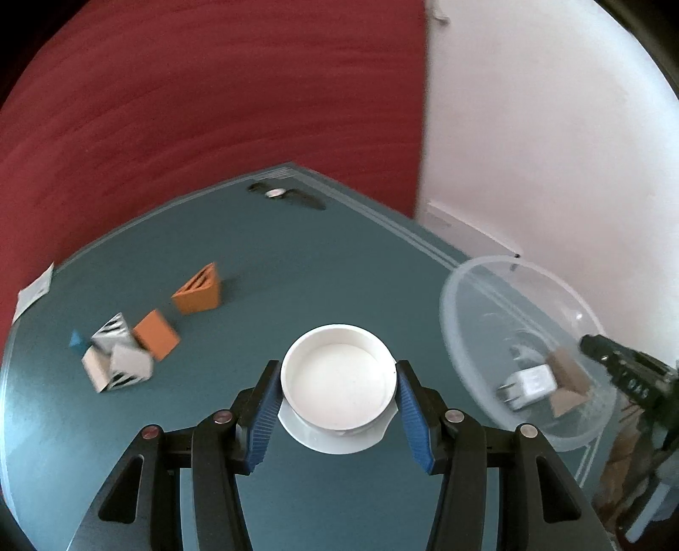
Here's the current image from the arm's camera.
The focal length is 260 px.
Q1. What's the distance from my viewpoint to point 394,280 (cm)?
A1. 28.0 cm

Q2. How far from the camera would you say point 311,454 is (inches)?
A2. 6.1 in

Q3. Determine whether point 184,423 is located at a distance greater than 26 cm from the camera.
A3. Nope

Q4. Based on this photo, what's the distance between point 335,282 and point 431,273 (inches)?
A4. 4.4 in

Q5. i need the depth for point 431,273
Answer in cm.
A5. 29.1 cm

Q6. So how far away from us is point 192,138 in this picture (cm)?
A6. 40.1 cm

